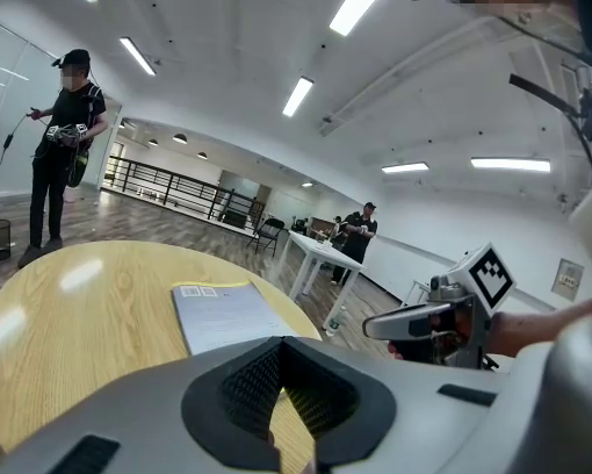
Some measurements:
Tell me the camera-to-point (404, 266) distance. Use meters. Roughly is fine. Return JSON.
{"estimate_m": 4.4}
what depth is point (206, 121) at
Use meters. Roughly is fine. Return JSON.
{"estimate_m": 3.7}
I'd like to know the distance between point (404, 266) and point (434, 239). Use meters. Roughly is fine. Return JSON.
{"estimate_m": 1.1}
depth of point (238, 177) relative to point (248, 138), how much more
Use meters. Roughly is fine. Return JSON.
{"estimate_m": 1.0}
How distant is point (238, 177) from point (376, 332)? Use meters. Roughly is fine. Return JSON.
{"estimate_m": 5.6}
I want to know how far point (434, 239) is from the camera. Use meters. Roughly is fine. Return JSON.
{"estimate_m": 3.8}
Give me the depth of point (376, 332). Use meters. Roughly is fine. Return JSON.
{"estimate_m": 0.2}
